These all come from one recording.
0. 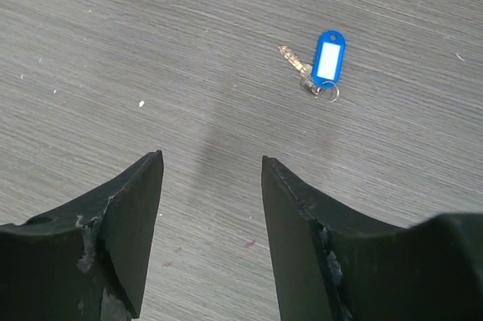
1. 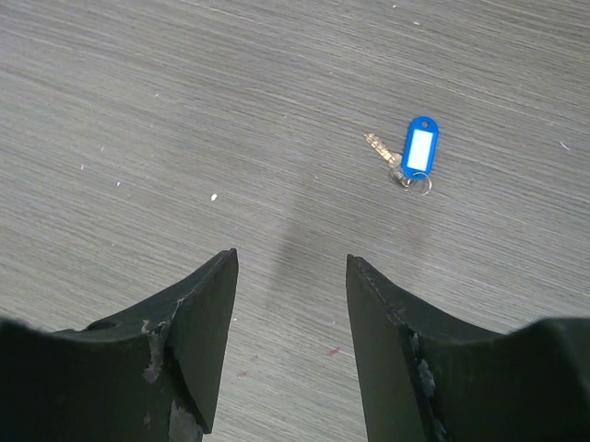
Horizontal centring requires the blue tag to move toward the left.
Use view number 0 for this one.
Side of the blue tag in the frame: right.
